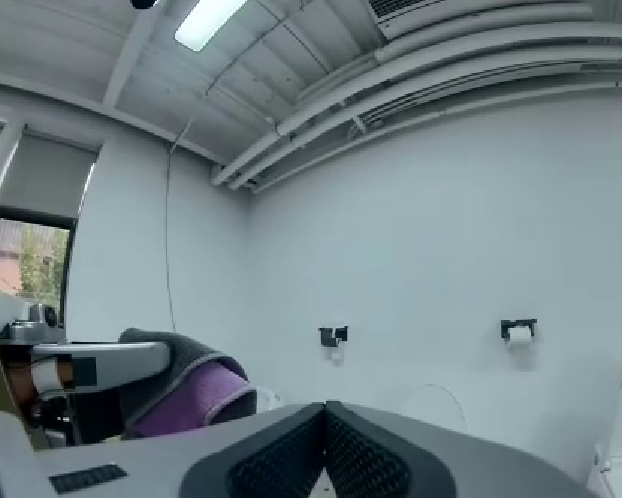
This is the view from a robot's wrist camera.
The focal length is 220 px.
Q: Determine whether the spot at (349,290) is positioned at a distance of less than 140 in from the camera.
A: yep
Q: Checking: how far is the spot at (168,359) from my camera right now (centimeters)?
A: 15 cm
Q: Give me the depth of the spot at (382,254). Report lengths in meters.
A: 1.43 m
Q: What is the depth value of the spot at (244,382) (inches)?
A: 6 in
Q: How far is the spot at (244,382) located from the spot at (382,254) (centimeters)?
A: 137 cm
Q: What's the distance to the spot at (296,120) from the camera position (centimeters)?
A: 154 cm
